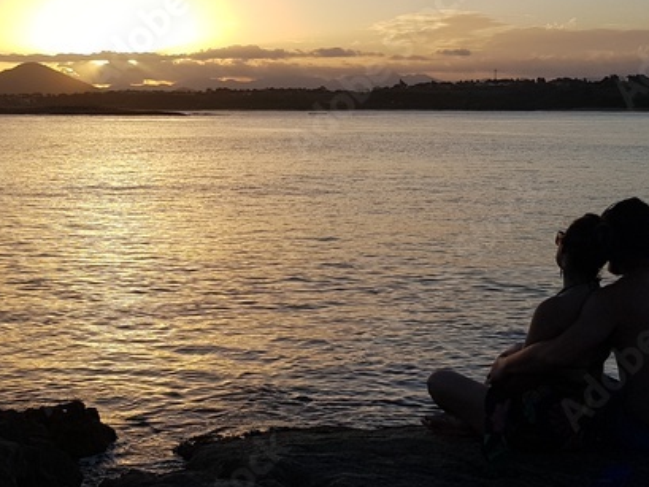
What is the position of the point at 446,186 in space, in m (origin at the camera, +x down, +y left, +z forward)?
(-2.82, -6.01, 57.40)

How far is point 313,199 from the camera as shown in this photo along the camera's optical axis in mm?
50016

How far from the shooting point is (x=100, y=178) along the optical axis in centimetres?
7037

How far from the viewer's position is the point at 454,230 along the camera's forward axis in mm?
35964

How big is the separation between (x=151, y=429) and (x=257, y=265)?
14972mm

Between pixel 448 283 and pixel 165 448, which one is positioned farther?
pixel 448 283

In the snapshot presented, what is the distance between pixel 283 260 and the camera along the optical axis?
29.1 m

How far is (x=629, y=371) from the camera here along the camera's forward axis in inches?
327

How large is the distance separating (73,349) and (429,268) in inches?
445

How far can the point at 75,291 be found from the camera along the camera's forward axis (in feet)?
79.3

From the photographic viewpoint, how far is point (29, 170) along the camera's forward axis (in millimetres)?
78575

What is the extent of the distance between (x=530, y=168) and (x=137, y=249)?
147 feet

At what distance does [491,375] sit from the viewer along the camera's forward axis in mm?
8641

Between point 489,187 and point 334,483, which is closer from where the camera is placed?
point 334,483

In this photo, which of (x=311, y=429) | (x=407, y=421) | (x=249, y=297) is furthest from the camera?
(x=249, y=297)

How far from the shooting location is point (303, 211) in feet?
143

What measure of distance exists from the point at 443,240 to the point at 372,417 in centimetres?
2004

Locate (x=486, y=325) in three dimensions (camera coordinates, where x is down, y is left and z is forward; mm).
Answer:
(1415, -2769, 19998)

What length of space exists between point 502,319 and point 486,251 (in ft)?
33.8

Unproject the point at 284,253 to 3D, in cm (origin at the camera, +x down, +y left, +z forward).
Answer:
(25, 107, 3086)

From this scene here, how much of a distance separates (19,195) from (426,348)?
39830mm

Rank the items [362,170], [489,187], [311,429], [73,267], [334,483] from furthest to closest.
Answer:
[362,170] → [489,187] → [73,267] → [311,429] → [334,483]
